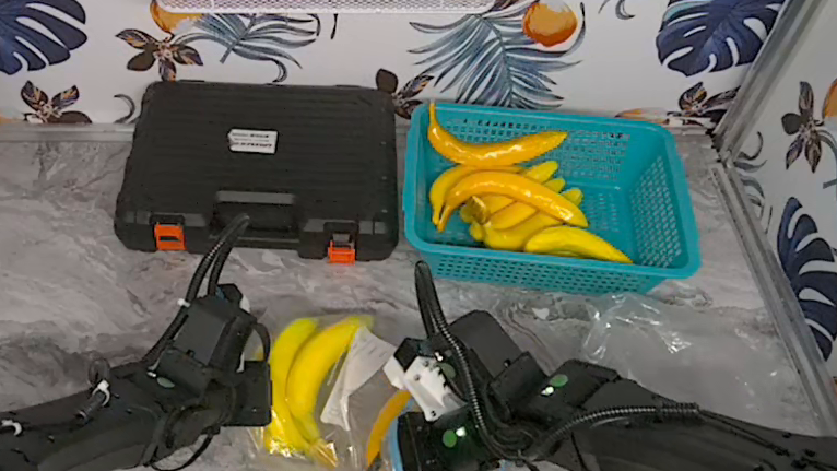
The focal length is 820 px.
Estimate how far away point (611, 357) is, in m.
0.926
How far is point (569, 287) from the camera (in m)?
1.040
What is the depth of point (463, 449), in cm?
73.7
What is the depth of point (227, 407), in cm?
79.7
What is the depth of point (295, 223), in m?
1.054
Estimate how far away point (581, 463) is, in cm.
62.2
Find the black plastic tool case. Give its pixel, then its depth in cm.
(251, 169), 110.3 cm
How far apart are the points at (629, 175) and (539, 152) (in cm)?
13.2
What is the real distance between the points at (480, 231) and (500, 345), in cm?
37.7
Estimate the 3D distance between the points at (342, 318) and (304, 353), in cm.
6.9
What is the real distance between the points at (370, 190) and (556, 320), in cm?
28.9
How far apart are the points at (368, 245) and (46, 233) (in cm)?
44.5
